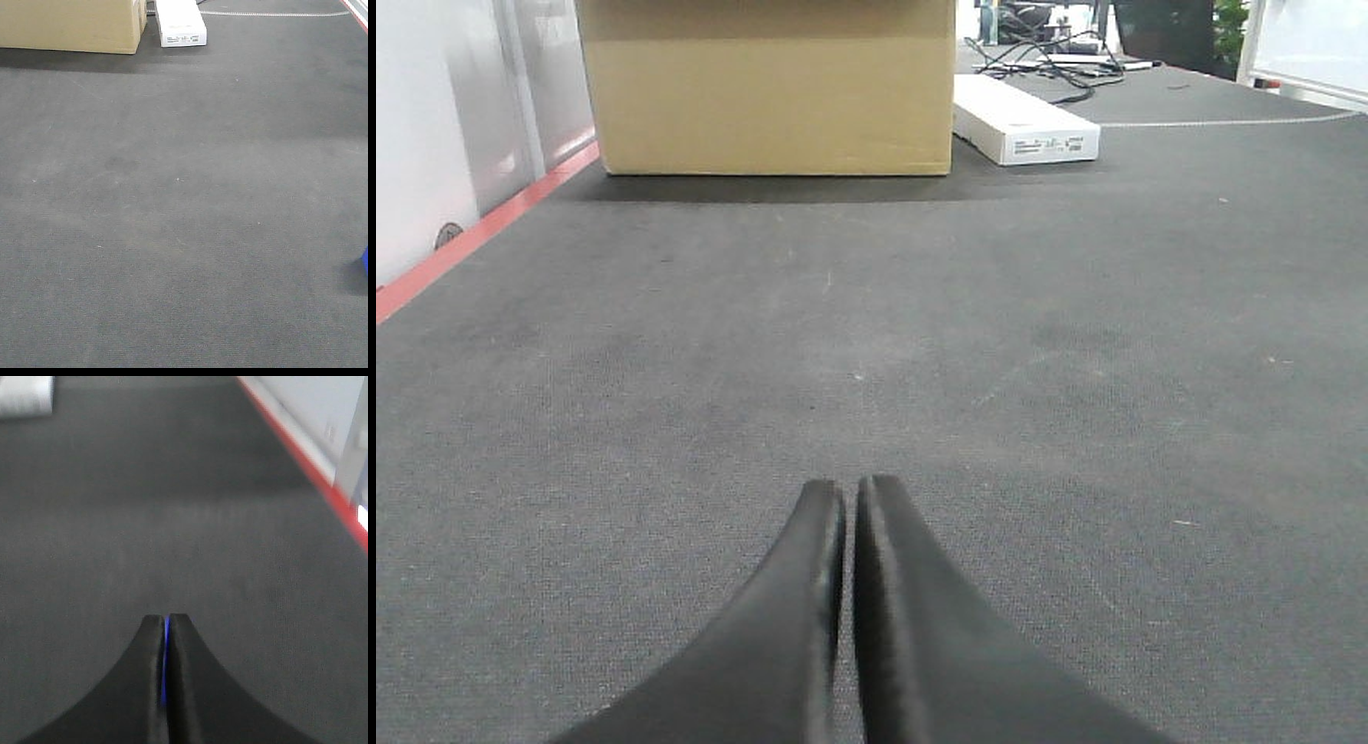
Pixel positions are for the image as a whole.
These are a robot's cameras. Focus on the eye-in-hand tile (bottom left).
What's the camera's distance to the white box seen at (21, 395)? In centimetres, please. Just the number.
90.2
The dark grey belt seen at (153, 505) nearer to the lens than the point at (134, 575)?
No.
How far back from the lens is the point at (178, 629)? In centimetres, please. Just the number.
11.2
Looking at this photo, what's the depth of the point at (358, 526)? In centimetres, please. Just the number.
57.4
The point at (165, 392) or the point at (249, 580): which one is farther away from the camera?
point at (165, 392)
Is it the point at (290, 659) or the point at (253, 500) that's farther from the camera?
point at (253, 500)
